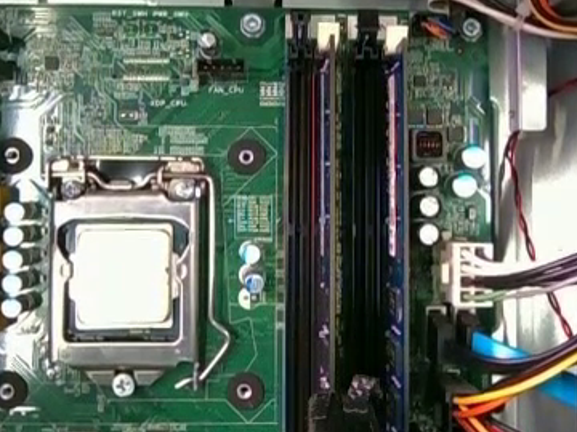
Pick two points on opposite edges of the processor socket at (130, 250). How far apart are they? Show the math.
True size: about 6.7 cm
Opposite edges: (130, 158), (132, 369)
Size in the image = sqrt((132 - 130)^2 + (369 - 158)^2) = 211 px
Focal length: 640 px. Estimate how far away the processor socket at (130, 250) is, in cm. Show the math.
Depth = focal length * true size / size in the image = 640 * 6.7 / 211 = 20.3 cm
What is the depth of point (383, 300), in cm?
19.7
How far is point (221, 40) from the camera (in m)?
0.21
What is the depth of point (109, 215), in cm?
20.0
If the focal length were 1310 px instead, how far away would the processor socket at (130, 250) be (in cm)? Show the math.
Depth = focal length * true size / size in the image = 1310 * 6.7 / 211 = 41.6 cm
